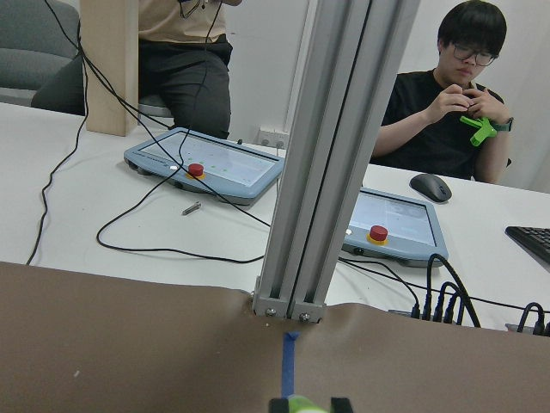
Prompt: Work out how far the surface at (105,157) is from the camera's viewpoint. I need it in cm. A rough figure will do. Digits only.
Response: 85

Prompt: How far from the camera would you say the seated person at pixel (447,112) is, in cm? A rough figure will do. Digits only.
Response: 119

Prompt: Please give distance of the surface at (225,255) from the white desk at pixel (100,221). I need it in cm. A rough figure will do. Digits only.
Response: 21

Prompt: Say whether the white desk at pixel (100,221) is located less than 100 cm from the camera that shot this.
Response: yep

